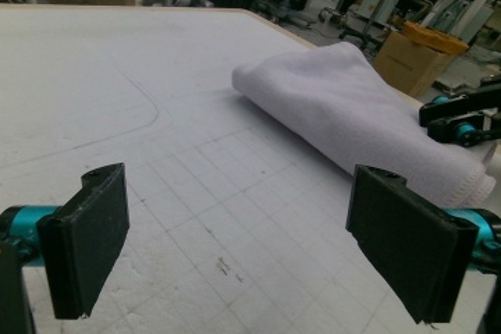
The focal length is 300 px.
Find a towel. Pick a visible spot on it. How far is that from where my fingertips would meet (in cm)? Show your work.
Where the fingertips would meet: pixel (236, 183), depth ≈ 11.2 cm
Towel: pixel (361, 117), depth ≈ 21.5 cm
Ahead = object depth - fingertip depth = 21.5 - 11.2 = 10.3 cm
Right of the fingertips ≈ 9.9 cm
Down from the fingertips ≈ -4.1 cm
Straight-line distance = √(ahead² + right² + down²) = √(10.3² + 9.9² + (-4.1)²) = 14.9 cm
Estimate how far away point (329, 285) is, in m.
0.154
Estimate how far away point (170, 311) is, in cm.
12.5
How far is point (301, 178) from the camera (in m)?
0.217
